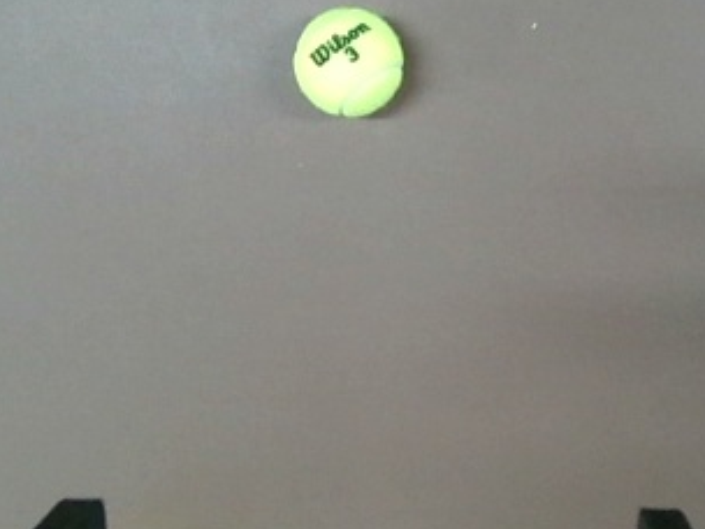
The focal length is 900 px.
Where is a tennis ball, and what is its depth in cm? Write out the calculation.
Pixel: (346, 59)
Edge pixels: (293, 62), (402, 62)
Size in pixels = 402 - 293 = 109 px
True size ≈ 6.7 cm
Depth = focal length * true size / size in pixels = 900 * 6.7 / 109 = 55.3 cm
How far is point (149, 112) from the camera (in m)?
0.616
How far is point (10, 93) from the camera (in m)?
0.618
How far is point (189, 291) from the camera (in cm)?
63.4
